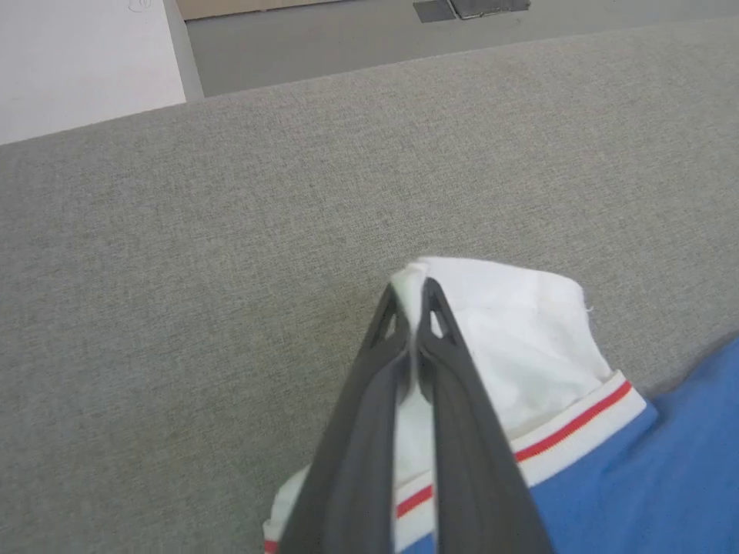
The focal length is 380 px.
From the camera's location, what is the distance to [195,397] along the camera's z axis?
0.133 m

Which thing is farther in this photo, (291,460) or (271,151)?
(271,151)

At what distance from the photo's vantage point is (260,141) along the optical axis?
166 millimetres

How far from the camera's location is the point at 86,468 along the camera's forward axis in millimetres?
126

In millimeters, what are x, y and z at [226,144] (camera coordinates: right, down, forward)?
(-61, -57, 164)

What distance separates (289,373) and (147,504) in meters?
0.059

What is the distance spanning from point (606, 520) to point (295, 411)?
12.3 cm

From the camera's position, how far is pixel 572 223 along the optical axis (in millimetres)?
166

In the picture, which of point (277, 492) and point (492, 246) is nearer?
point (277, 492)

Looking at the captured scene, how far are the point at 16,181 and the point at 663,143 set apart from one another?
29.8 cm

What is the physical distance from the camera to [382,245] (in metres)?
0.154

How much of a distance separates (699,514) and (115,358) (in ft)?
0.745

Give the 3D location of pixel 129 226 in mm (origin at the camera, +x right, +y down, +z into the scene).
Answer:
(-90, -19, 146)

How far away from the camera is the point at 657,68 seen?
0.201 m

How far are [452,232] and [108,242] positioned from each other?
5.20 inches

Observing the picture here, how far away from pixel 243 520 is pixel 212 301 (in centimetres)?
7.4

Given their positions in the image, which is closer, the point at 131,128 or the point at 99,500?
the point at 99,500

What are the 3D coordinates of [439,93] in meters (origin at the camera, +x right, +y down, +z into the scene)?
(0.034, -0.091, 0.182)

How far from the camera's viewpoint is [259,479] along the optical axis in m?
0.129

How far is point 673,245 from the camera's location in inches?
6.43

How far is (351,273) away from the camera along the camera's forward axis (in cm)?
14.9
